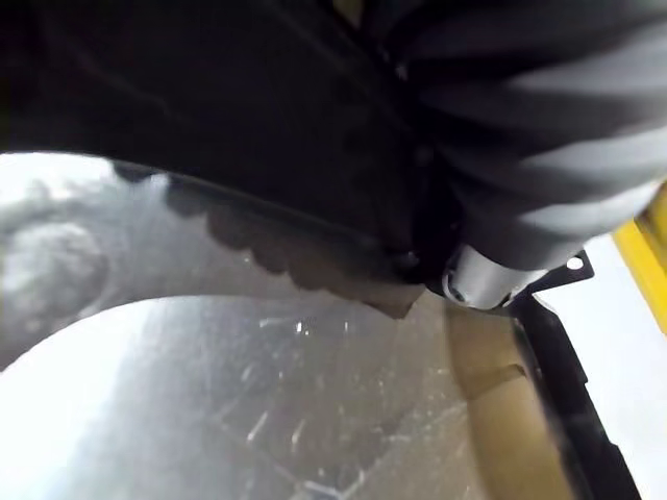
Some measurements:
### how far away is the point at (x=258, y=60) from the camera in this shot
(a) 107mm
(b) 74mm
(b)

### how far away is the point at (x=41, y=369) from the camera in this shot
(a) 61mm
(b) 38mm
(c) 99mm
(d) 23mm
(a)

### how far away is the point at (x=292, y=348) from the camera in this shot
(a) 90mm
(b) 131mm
(a)

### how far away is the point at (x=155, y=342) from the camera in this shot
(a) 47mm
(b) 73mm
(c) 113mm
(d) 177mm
(b)

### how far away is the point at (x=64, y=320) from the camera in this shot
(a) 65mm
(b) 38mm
(a)

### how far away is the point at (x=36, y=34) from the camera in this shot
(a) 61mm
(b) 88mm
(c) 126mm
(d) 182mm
(a)

